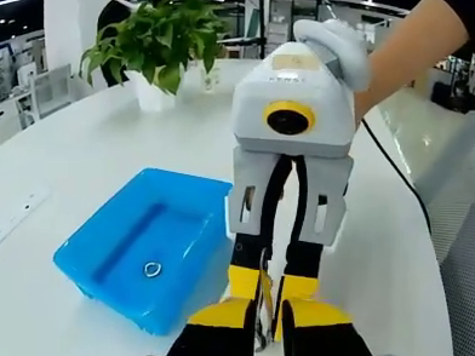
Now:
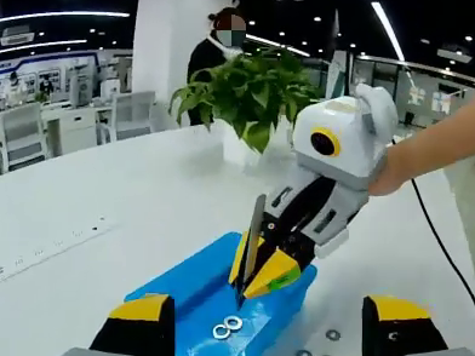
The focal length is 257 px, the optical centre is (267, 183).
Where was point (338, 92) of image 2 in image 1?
[254, 30]
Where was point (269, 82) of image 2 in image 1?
[173, 23]
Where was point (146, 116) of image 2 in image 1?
[65, 92]
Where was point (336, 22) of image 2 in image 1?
out of view
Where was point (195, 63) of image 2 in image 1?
[102, 24]
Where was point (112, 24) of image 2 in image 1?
[20, 9]
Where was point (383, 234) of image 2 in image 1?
hidden
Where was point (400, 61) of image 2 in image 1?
out of view
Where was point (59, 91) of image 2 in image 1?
out of view
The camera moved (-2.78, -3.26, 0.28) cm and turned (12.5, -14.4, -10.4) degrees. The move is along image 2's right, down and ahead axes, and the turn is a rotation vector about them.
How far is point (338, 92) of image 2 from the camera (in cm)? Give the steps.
Match in image 1: (254, 30)
Lens distortion: too large to triangulate
Depth by eye: about 183.9 cm
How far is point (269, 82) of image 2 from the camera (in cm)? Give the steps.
Match in image 1: (173, 23)
Lens distortion: too large to triangulate
Depth by eye: about 55.9 cm
